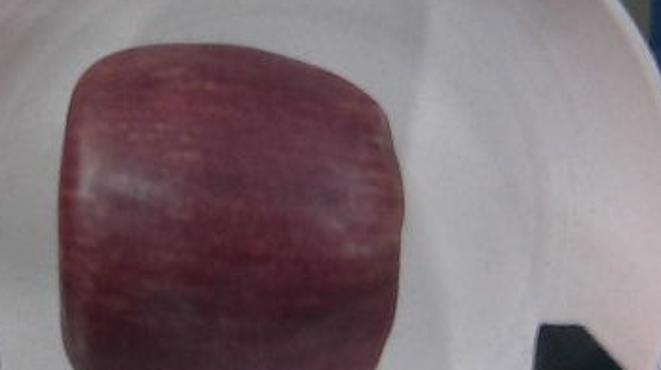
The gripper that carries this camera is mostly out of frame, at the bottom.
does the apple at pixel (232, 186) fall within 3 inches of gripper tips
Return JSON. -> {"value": true}
